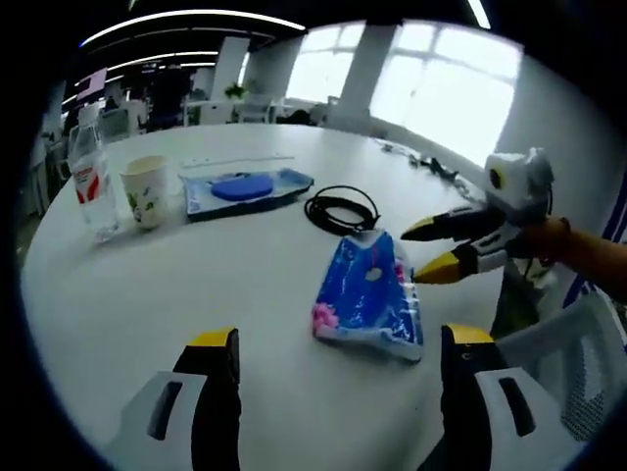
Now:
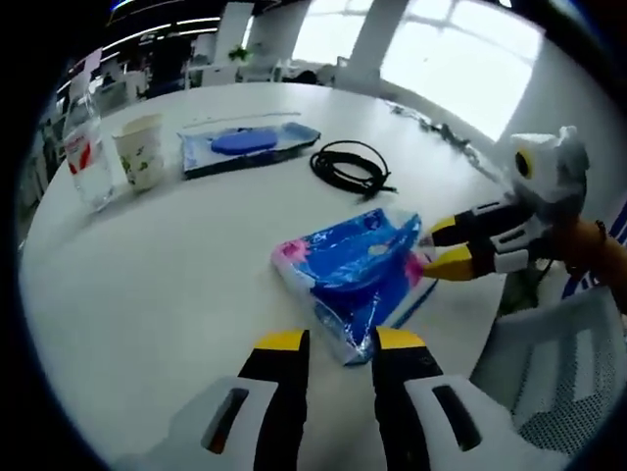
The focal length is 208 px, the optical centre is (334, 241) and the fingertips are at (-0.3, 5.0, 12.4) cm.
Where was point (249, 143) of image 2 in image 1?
[247, 190]
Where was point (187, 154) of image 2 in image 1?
[190, 198]
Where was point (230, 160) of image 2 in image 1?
[230, 206]
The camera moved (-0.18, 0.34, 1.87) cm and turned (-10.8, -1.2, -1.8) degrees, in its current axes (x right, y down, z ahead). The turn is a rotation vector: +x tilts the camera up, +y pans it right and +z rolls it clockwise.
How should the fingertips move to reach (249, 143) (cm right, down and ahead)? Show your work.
Same point in image 1: (247, 190)
Lens distortion: too large to triangulate
Depth ≈ 25.9 cm
Right of the camera ≈ -12.3 cm
Down from the camera ≈ -14.1 cm
From the fingertips = (right, down, depth) − fingertips = (-12.3, -14.1, 25.9) − (-0.3, 5.0, 12.4) = (-12.0, -19.1, 13.5) cm
If I closed now, would that point be between the fingertips? no
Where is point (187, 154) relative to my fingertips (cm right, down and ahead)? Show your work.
Same point in image 1: (190, 198)
Lens distortion: too large to triangulate
Depth ≈ 20.7 cm
Right of the camera ≈ -19.4 cm
Down from the camera ≈ -11.5 cm
From the fingertips = (right, down, depth) − fingertips = (-19.4, -11.5, 20.7) − (-0.3, 5.0, 12.4) = (-19.1, -16.5, 8.3) cm
If I closed now, would that point be between the fingertips? no
